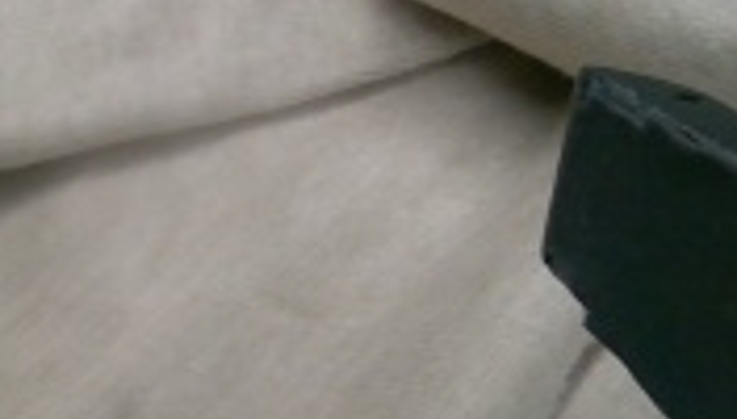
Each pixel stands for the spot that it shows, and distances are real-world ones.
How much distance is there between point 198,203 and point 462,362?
5.5 centimetres

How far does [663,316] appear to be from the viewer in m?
0.096

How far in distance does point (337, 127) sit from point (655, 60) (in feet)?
0.205

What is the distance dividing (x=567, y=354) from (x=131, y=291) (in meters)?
0.077

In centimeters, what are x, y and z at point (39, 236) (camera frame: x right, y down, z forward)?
(-5.9, 0.5, 15.5)

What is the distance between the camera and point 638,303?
0.099 meters

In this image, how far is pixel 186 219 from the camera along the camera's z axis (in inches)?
6.48

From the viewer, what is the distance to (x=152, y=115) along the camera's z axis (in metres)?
0.172

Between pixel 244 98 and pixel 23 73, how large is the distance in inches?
1.73

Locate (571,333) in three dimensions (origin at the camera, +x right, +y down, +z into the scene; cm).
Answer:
(3.4, 2.2, 17.2)

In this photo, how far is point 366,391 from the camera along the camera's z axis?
15.6 centimetres

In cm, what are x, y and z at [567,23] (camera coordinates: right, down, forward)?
(3.8, -3.7, 19.4)

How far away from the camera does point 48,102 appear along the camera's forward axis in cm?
16.4

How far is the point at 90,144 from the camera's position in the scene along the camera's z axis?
0.164 m

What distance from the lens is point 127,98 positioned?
17.2 cm

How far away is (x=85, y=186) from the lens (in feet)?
0.532

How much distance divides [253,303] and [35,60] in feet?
0.212
